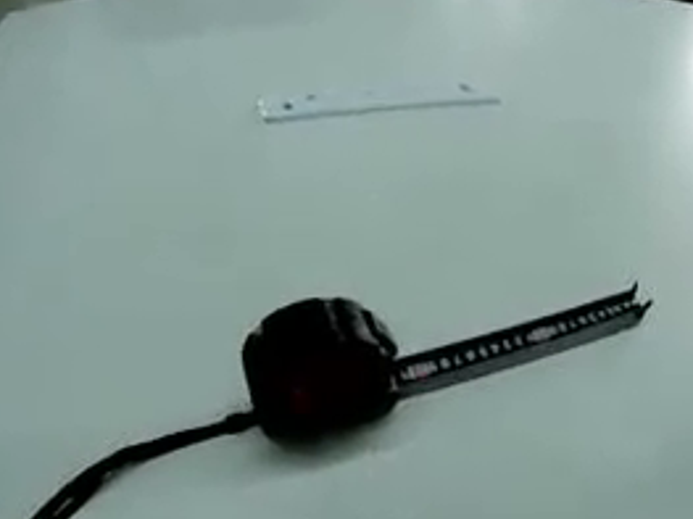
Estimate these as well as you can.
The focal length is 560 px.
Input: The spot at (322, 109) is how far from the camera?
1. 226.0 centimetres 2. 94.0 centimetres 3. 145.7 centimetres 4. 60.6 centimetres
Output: 4.
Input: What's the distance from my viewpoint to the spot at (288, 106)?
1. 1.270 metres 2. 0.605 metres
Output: 2.
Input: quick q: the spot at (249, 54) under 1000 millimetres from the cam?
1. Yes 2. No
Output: 1.
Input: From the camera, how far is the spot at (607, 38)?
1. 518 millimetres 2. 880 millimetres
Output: 2.
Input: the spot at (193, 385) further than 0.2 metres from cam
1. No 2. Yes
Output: 2.
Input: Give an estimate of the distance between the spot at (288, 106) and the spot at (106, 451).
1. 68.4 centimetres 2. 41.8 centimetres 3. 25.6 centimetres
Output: 2.
